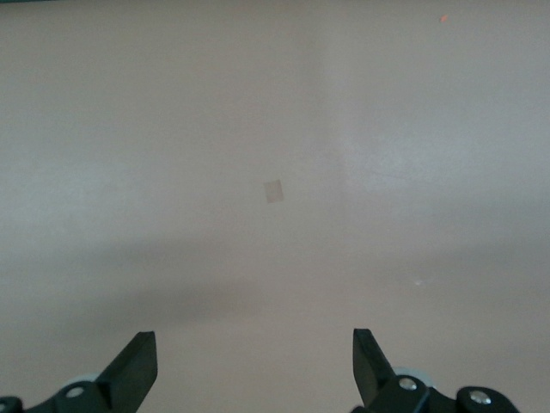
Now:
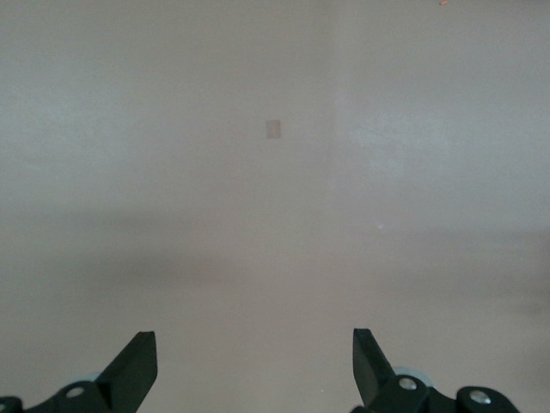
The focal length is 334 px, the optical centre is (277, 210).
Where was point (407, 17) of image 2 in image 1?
[406, 40]
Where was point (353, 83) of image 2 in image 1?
[357, 124]
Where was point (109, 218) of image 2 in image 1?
[97, 326]
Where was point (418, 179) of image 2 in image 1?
[453, 220]
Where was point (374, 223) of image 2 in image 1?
[410, 280]
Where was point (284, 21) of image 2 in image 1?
[265, 69]
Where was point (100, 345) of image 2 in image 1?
out of view
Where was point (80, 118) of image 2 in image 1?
[49, 216]
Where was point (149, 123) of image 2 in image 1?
[129, 209]
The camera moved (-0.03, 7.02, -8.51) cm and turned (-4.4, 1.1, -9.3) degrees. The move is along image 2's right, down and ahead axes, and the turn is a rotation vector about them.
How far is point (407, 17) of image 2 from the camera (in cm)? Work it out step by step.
In image 1: (406, 40)
Lens distortion: small
Corrected for the turn = (406, 40) rotated by (4.4, -1.1, 9.3) degrees = (432, 32)
Shift in x = 432 - 407 = 25 px
Pixels from centre = 432 - 277 = 155 px
Depth = (focal length * move right - pixels from centre * move ahead) / shift = (334 * (-0.03) - 155 * (-8.51)) / 25 = (-10.02 - (-1319.05)) / 25 = 1309.03 / 25 = 52.4 cm
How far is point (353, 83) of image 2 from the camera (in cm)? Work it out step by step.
In image 1: (357, 124)
Lens distortion: small
Corrected for the turn = (357, 124) rotated by (4.4, -1.1, 9.3) degrees = (367, 111)
Shift in y = 111 - 83 = 28 px
Pixels from centre = 111 - 210 = -99 px
Depth = (focal length * move down - pixels from centre * move ahead) / shift = (334 * 7.02 - (-99) * (-8.51)) / 28 = (2344.68 - 842.49) / 28 = 1502.19 / 28 = 53.6 cm
